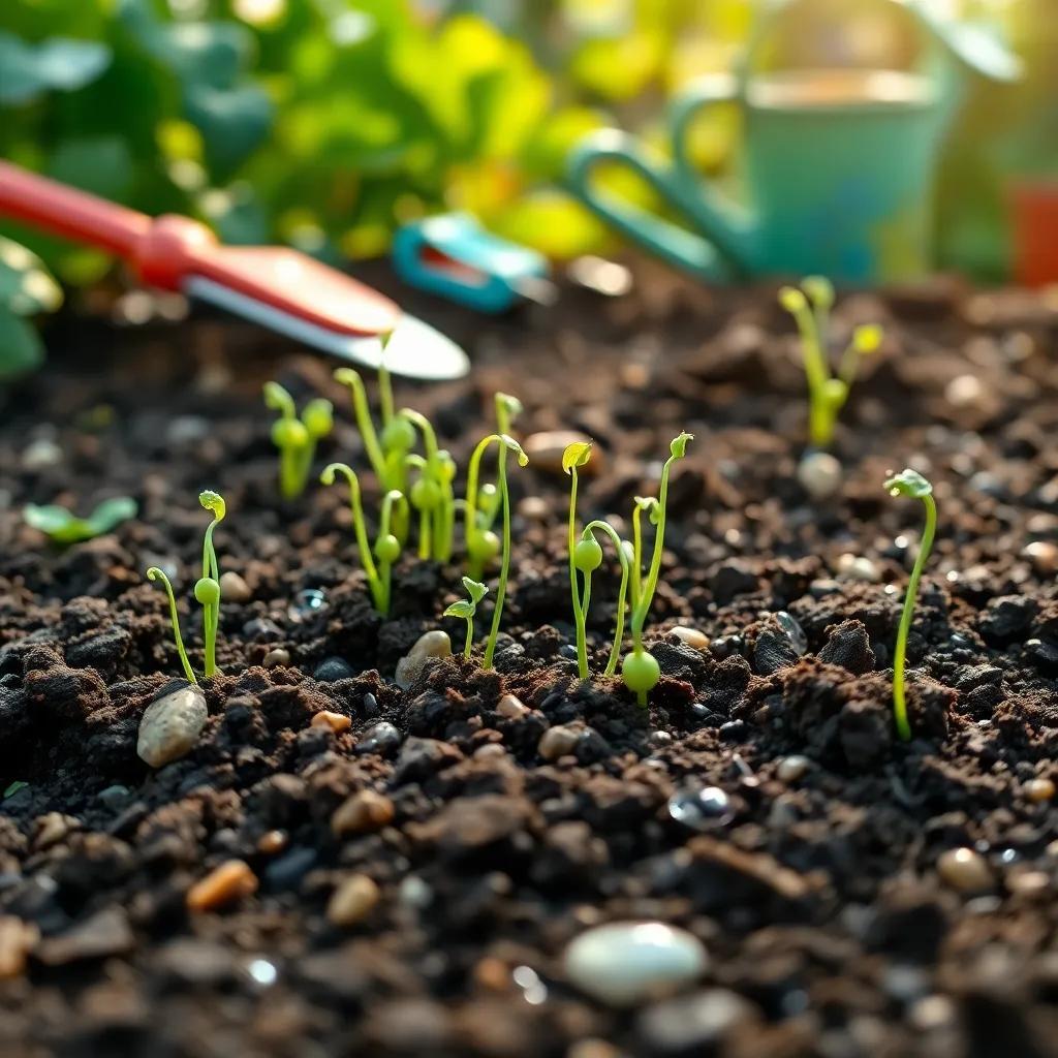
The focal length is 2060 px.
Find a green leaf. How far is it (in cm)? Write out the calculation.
Location: (76, 525)
Edge pixels: (28, 525), (135, 512)
Apparent size = √((135 - 28)² + (525 - 512)²) = 108 px
Actual size ≈ 2.9 cm
Depth = focal length · actual size / apparent size = 2060 · 2.9 / 108 = 55.3 cm
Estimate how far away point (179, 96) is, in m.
0.710
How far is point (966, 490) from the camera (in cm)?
56.6
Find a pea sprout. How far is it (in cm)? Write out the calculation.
Location: (899, 657)
Edge pixels: (899, 736), (916, 471)
Apparent size = √((916 - 899)² + (736 - 471)²) = 266 px
Actual size ≈ 5.5 cm
Depth = focal length · actual size / apparent size = 2060 · 5.5 / 266 = 42.6 cm
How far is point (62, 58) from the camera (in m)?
0.657
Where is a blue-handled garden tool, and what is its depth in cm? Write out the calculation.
Location: (469, 263)
Edge pixels: (395, 240), (556, 291)
Apparent size = √((556 - 395)² + (291 - 240)²) = 169 px
Actual size ≈ 5.9 cm
Depth = focal length · actual size / apparent size = 2060 · 5.9 / 169 = 71.9 cm
